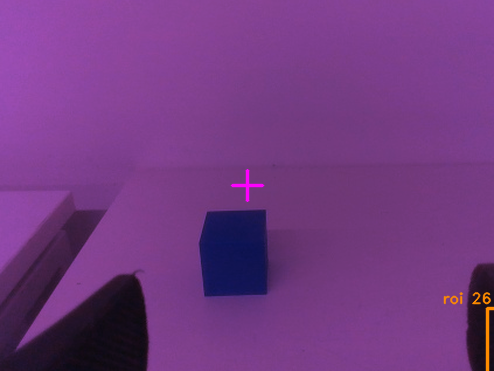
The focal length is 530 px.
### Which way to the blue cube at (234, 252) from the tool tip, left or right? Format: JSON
{"result": "left"}

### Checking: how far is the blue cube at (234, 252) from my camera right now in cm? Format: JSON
{"result_cm": 40.6}

